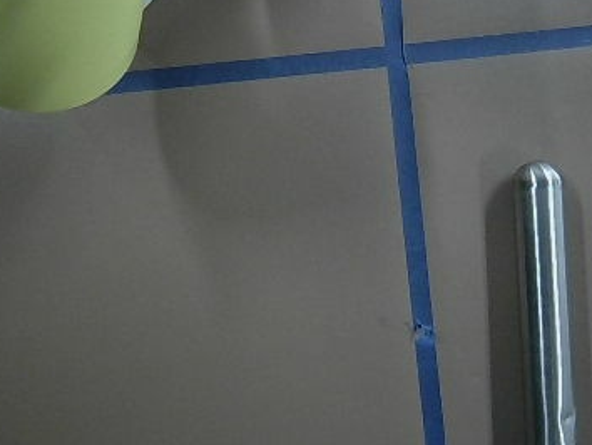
**Question:** What's the z-distance of the spot at x=246, y=288 from the camera? A rough figure will do.
**Answer:** Estimated at 38 centimetres.

**Question:** From this vantage point, how far off is the spot at x=151, y=355? A rough figure will do.
**Answer:** 38 centimetres.

**Question:** How far from the camera would you say the spot at x=166, y=10 is? A rough figure will do.
**Answer:** 36 centimetres.

